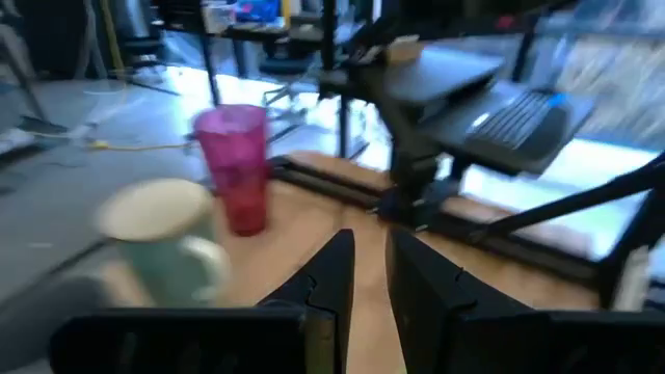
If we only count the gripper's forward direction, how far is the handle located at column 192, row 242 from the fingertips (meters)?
About 0.192 m, forward only.
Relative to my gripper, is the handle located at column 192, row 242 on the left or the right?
left
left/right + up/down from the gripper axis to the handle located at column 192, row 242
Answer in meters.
You'd move 0.149 m to the left and 0.103 m down.
